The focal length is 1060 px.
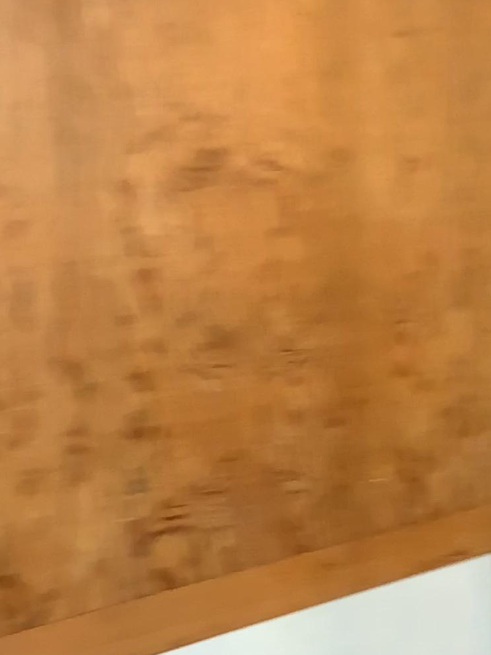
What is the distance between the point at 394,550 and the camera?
206 centimetres

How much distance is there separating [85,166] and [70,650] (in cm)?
76

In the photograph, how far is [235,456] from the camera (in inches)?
71.8

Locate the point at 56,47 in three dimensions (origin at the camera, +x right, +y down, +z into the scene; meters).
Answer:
(-0.28, -0.41, 1.60)

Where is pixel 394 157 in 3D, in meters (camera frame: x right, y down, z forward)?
(0.27, -0.31, 2.01)

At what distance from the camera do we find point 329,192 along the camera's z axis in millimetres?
1918

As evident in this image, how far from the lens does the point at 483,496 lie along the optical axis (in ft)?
7.22

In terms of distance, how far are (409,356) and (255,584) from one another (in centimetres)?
54

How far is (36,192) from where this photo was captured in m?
1.59

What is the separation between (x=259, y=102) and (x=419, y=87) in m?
0.37

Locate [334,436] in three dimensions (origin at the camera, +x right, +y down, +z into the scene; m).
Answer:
(0.16, 0.20, 1.95)

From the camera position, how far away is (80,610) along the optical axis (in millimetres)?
1660

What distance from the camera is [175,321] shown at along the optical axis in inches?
68.5

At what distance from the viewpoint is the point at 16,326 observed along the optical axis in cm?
158

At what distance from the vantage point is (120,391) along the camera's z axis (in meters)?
1.69
